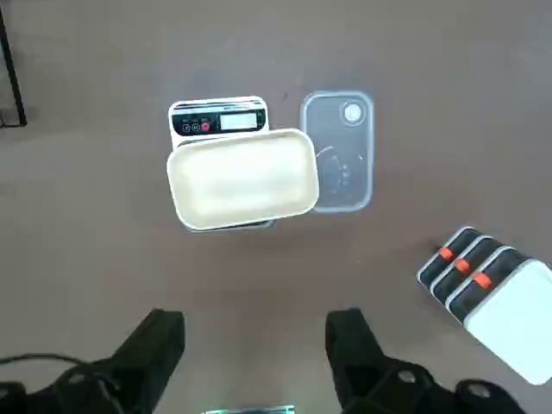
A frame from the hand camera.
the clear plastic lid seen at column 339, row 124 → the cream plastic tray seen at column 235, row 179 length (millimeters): 185
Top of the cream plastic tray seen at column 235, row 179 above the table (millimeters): 87
